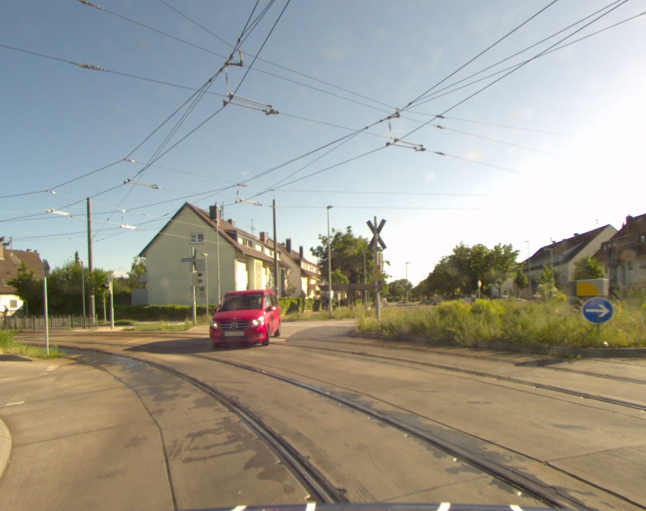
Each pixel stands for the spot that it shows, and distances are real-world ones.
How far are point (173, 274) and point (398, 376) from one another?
37.8 m

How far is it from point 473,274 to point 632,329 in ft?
220

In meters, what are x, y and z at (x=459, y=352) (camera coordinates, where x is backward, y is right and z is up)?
(-10.31, 3.56, -2.56)

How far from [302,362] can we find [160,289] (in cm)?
3559

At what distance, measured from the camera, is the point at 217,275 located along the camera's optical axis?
133 feet

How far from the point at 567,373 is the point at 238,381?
6.42 m

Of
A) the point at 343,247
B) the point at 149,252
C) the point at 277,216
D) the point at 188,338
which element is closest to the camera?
the point at 188,338

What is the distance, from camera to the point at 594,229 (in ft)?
213

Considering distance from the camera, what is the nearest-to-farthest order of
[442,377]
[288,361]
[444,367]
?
[442,377], [444,367], [288,361]

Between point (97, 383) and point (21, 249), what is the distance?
6467 cm

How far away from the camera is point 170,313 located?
115 ft

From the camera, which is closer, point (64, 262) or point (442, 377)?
point (442, 377)

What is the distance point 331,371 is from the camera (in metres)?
8.46

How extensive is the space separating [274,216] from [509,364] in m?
30.6

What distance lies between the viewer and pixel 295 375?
330 inches

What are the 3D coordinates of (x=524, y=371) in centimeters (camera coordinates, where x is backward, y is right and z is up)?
(-780, 400, -232)

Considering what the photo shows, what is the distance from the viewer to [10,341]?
45.2ft

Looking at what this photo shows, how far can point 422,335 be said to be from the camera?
13.0m

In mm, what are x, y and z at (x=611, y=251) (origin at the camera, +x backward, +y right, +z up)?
(-50039, 35105, 286)

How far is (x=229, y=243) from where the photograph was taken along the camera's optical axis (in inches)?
1600

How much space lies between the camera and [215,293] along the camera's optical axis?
132ft

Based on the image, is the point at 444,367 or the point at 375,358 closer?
the point at 444,367

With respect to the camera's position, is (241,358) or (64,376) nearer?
(64,376)
